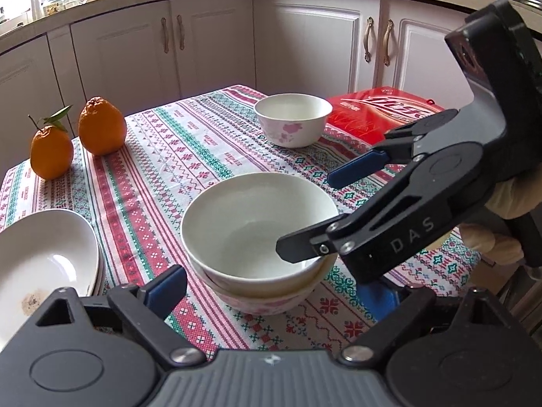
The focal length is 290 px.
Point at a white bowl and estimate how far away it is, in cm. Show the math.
Position in the image: (295, 127)
Opposite edges: (259, 120), (326, 120)
Size in pixels = 326 - 259 = 67 px
Real size ≈ 9.0 cm
Distance from the camera = focal length × real size / size in pixels = 290 × 9.0 / 67 = 39.0 cm
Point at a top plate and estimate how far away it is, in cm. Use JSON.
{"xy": [49, 250], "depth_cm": 24.3}
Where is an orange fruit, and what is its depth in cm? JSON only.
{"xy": [101, 122], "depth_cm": 37.8}
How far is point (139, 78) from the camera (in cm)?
96.1
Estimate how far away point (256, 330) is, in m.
0.208
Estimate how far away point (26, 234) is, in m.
0.232
